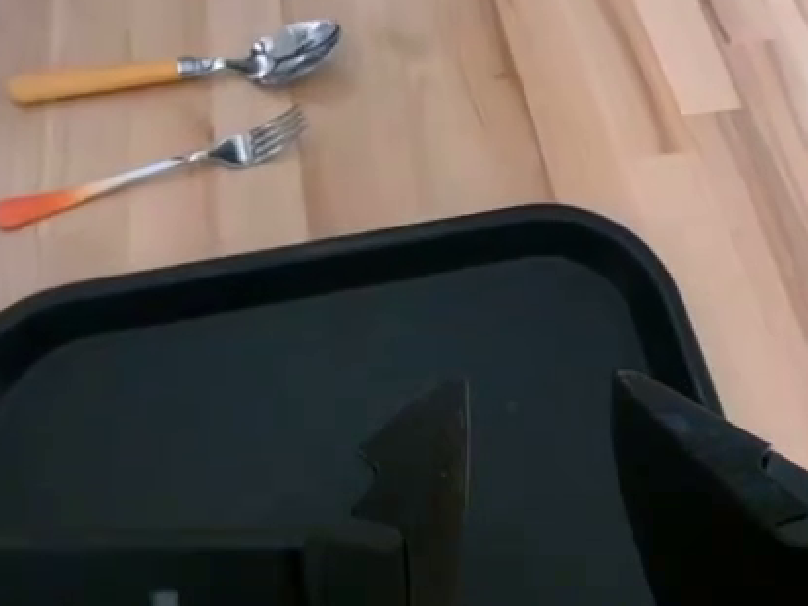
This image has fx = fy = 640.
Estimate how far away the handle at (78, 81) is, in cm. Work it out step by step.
True size ≈ 9.6 cm
Endpoints: (8, 92), (179, 67)
Apparent size = √((179 − 8)² + (92 − 67)²) = 173 px
Depth = focal length × true size / apparent size = 640 × 9.6 / 173 = 35.5 cm
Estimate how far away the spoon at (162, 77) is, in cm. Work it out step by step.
True size ≈ 18.0 cm
Endpoints: (29, 103), (335, 45)
Apparent size = √((335 − 29)² + (103 − 45)²) = 311 px
Depth = focal length × true size / apparent size = 640 × 18.0 / 311 = 37.0 cm
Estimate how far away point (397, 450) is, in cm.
7.4
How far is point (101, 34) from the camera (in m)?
0.39
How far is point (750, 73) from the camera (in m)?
0.41
